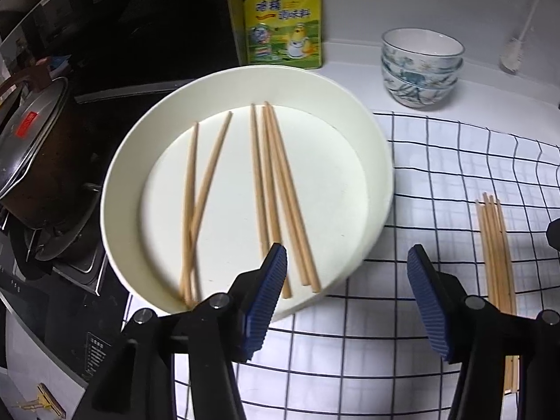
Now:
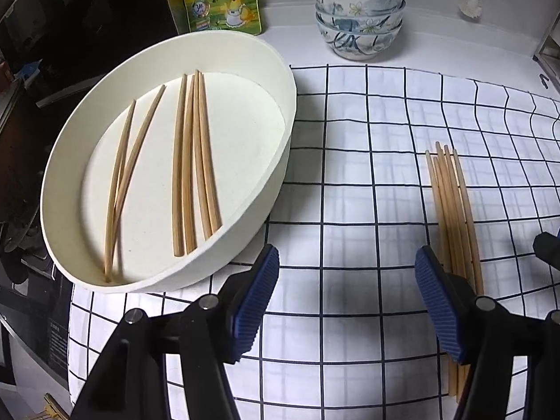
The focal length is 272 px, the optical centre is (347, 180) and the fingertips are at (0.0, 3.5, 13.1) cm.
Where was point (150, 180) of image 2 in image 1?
[229, 211]
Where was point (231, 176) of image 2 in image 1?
[318, 220]
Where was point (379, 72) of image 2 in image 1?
[438, 124]
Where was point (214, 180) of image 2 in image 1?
[302, 221]
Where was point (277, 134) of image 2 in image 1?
[358, 180]
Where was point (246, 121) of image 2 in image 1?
[326, 163]
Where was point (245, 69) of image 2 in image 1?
[320, 109]
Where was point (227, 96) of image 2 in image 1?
[302, 134]
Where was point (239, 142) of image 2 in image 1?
[322, 184]
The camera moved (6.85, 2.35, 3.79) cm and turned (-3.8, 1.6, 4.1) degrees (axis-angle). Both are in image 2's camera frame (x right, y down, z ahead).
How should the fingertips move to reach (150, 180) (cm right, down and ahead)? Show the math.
Match in image 1: (229, 211)
Lens distortion: too large to triangulate
Depth ≈ 21.5 cm
Right of the camera ≈ -19.2 cm
Down from the camera ≈ -0.1 cm
From the fingertips = (right, down, depth) - fingertips = (-19.2, -0.1, 21.5) - (0.0, 3.5, 13.1) = (-19.2, -3.6, 8.4) cm
Between the fingers? no
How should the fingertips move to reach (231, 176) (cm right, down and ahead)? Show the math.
Match in image 1: (318, 220)
Lens distortion: too large to triangulate
Depth ≈ 22.3 cm
Right of the camera ≈ -10.2 cm
Down from the camera ≈ -0.4 cm
From the fingertips = (right, down, depth) - fingertips = (-10.2, -0.4, 22.3) - (0.0, 3.5, 13.1) = (-10.2, -3.9, 9.2) cm
Between the fingers? no
